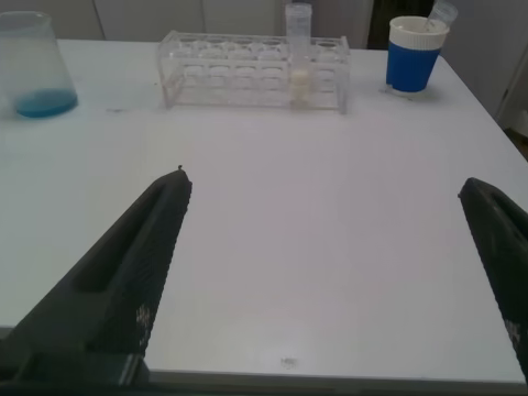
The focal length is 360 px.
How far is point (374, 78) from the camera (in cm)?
55.2
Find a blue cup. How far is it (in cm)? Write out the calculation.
Location: (416, 40)
Edge pixels: (389, 53), (437, 57)
Apparent size = √((437 - 389)² + (57 - 53)²) = 48 px
Actual size ≈ 6.3 cm
Depth = focal length · actual size / apparent size = 360 · 6.3 / 48 = 47.2 cm
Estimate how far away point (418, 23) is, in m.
0.484
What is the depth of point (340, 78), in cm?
45.7
